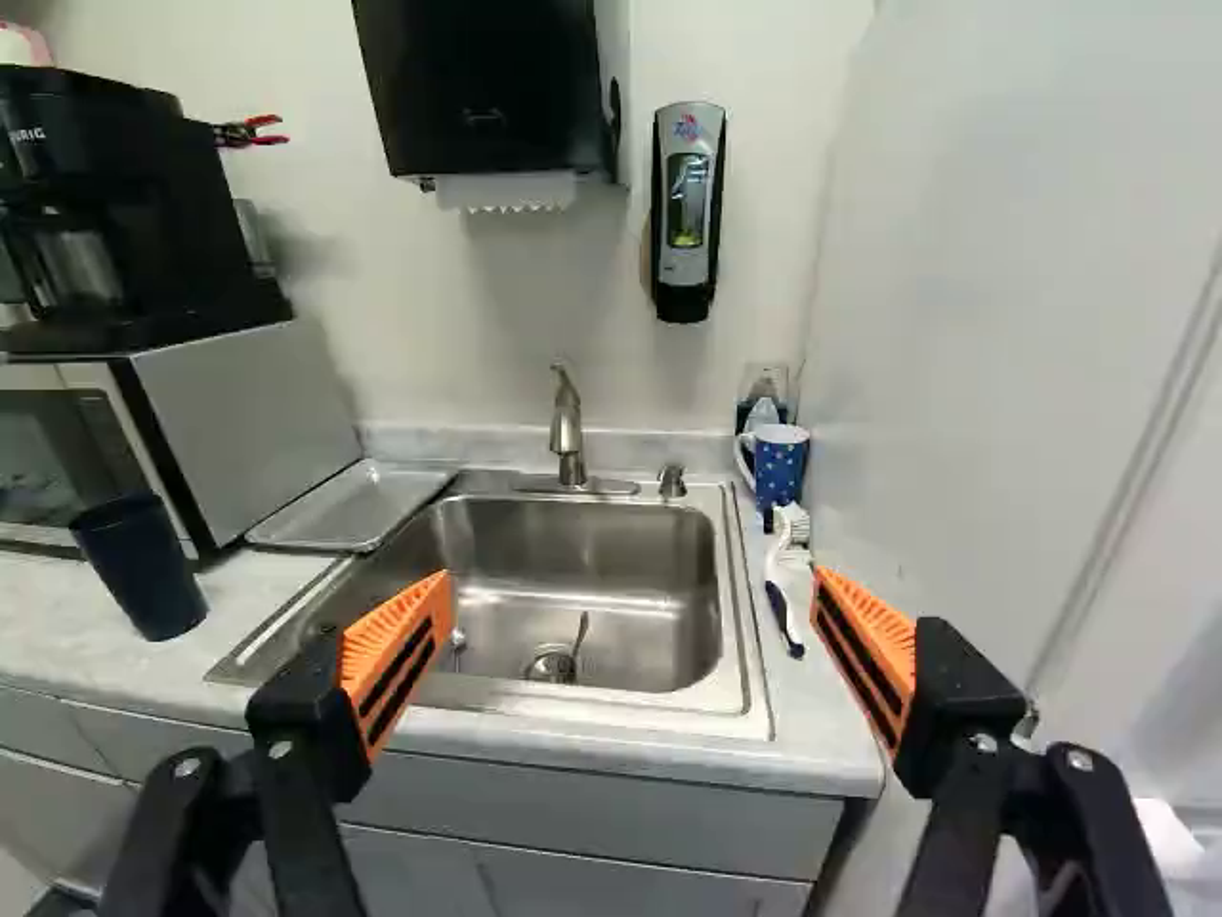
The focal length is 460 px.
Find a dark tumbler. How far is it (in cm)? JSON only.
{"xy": [140, 566], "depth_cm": 52.0}
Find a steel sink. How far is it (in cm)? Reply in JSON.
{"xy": [716, 713], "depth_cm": 46.2}
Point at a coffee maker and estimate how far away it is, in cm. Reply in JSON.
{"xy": [125, 213], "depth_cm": 60.1}
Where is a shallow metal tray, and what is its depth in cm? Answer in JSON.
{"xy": [354, 505], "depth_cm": 85.5}
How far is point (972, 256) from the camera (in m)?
0.313
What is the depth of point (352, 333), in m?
0.934
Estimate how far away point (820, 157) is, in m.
0.697
